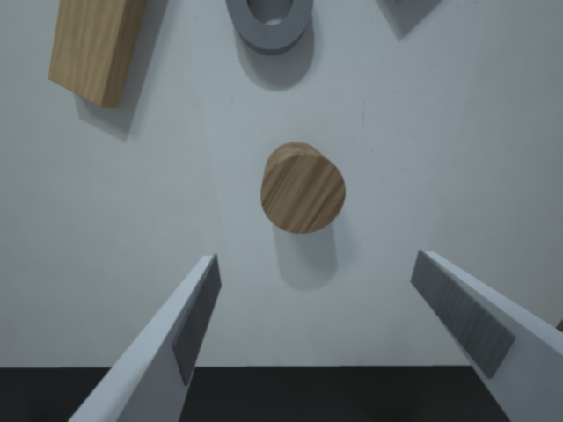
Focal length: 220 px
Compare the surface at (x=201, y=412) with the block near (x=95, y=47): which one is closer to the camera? block near (x=95, y=47)
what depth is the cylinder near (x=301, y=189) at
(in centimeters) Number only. 15.1
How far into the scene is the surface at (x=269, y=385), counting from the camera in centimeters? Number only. 159.5
